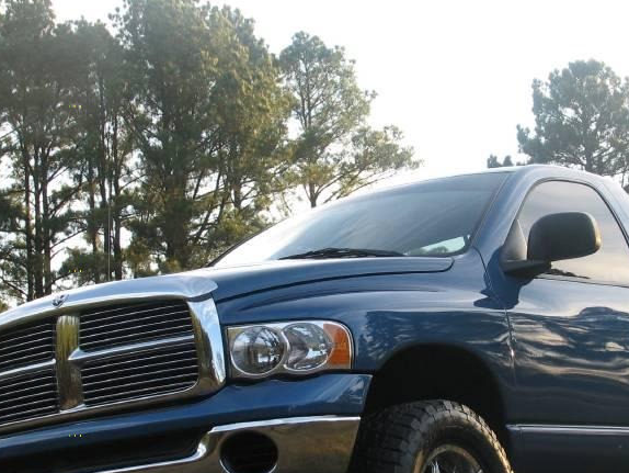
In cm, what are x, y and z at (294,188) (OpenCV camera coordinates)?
(-50, -121, 3420)

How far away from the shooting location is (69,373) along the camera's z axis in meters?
5.22

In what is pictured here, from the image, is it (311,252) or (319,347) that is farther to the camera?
(311,252)

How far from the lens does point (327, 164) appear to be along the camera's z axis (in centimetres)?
3515

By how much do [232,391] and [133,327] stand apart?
526 millimetres

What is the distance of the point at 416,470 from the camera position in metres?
5.02

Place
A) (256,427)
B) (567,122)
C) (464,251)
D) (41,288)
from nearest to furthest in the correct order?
(256,427), (464,251), (41,288), (567,122)

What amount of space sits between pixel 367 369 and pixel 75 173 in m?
29.2

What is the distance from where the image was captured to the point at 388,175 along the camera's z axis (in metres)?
36.4

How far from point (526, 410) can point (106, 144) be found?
27.4 m

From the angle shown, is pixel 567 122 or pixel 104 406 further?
pixel 567 122

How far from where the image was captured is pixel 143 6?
32.8 m

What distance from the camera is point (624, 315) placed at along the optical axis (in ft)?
20.7

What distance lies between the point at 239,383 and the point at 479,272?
1.34 m

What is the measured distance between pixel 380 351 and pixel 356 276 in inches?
15.0

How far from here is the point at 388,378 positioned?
5423mm

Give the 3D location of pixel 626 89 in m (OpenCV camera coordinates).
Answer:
(9.53, -4.50, 41.06)

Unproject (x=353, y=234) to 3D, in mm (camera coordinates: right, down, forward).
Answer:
(184, -10, 6391)

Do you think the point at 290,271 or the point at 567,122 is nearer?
the point at 290,271

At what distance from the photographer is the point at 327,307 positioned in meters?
5.03

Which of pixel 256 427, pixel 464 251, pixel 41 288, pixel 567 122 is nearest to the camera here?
pixel 256 427

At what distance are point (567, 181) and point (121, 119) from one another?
2639 cm

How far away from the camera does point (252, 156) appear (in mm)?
32091
